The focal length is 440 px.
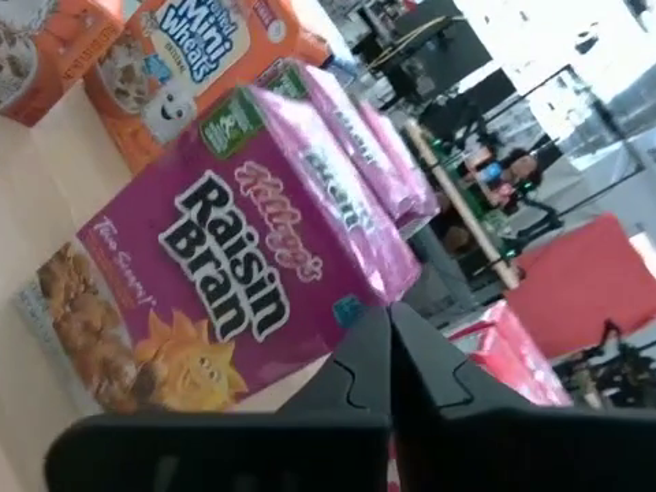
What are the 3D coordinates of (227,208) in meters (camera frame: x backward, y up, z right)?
(-0.123, 0.010, -0.028)

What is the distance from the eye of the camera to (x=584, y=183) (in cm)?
314.1

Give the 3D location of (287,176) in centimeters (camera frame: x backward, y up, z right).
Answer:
(-11.5, 1.8, -1.0)

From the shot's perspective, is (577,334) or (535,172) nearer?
(577,334)

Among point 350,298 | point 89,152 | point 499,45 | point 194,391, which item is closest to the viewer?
point 350,298

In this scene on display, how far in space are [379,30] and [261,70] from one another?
11.313 ft

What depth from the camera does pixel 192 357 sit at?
136 millimetres

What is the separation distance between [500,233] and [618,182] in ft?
3.476

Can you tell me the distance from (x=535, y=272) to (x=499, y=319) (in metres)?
2.621

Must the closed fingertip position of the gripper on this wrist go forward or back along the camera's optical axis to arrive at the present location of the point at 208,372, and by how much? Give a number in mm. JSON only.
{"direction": "forward", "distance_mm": 26}

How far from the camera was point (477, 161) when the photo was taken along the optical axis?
2879 mm

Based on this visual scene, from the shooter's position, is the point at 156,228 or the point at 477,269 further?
the point at 477,269

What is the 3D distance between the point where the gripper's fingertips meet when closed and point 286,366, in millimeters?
33

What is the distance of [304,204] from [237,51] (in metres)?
0.138

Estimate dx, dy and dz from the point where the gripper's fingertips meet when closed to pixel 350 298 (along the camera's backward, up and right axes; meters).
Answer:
(-0.007, 0.005, -0.007)

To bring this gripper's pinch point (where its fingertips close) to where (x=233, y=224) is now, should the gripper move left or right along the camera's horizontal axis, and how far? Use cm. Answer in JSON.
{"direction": "left", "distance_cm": 3.9}

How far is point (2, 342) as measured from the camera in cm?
15.1

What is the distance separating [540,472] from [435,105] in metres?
3.216

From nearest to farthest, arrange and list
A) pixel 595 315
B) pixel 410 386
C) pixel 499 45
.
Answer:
1. pixel 410 386
2. pixel 595 315
3. pixel 499 45

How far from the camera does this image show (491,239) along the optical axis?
2.683m

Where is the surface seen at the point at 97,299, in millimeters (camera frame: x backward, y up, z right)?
(-145, -18, -75)

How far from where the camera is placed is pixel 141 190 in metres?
0.132

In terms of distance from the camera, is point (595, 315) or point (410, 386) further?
point (595, 315)

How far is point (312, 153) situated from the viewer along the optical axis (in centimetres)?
12.4

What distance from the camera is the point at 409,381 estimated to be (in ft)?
0.248

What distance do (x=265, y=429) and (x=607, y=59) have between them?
156.51 inches

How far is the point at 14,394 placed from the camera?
5.75 inches
